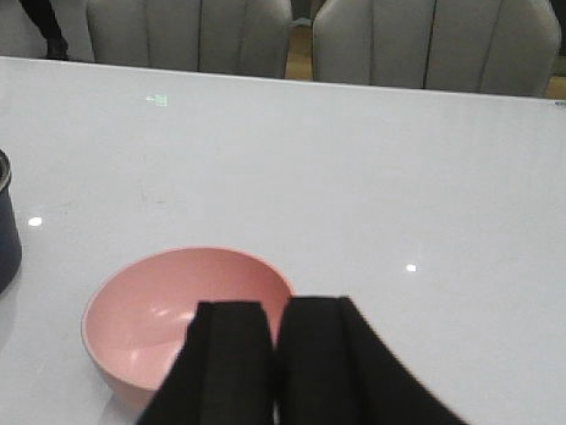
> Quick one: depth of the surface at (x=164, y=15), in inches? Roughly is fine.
54 in
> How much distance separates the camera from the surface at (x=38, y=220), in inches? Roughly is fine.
23 in
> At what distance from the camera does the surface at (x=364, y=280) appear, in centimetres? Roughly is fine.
50 cm
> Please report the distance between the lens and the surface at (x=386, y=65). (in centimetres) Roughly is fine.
127 cm
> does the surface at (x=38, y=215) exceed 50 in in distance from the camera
no
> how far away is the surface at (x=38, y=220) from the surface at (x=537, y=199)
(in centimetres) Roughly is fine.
49 cm
